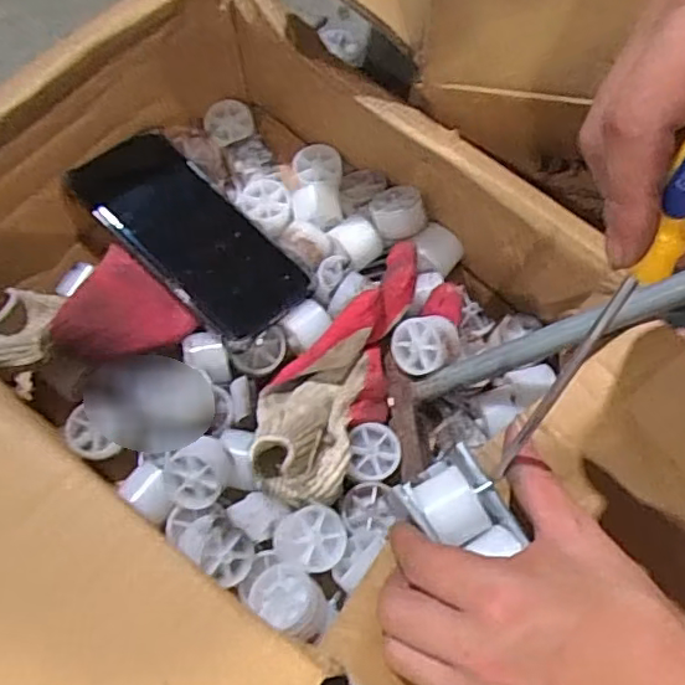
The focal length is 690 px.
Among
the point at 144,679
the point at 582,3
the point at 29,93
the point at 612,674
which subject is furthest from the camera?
the point at 29,93

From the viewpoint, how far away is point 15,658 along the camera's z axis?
0.292 metres

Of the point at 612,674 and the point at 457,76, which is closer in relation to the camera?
the point at 612,674

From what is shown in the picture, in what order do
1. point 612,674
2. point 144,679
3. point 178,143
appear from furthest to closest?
point 178,143, point 144,679, point 612,674

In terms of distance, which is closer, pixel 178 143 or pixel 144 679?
pixel 144 679

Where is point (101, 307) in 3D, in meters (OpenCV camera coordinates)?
(-0.143, -0.021, 0.412)

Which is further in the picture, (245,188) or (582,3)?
(245,188)

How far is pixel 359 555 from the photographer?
38.5cm

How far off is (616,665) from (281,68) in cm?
40.0

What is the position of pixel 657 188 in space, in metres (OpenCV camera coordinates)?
(0.091, -0.045, 0.201)

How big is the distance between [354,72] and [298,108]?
0.265ft

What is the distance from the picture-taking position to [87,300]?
16.07 inches

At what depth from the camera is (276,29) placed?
0.437m

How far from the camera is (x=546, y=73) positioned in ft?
1.230

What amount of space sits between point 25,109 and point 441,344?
27.8cm

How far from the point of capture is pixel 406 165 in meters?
0.459

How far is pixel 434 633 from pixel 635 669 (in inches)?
2.97

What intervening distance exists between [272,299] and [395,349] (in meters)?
0.084

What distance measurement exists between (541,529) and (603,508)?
0.256 feet

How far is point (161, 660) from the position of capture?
0.287m

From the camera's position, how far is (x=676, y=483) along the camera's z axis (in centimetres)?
35.5

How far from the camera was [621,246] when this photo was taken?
21.6 cm

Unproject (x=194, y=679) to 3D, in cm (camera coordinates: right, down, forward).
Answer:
(-6.1, 13.9, 28.6)
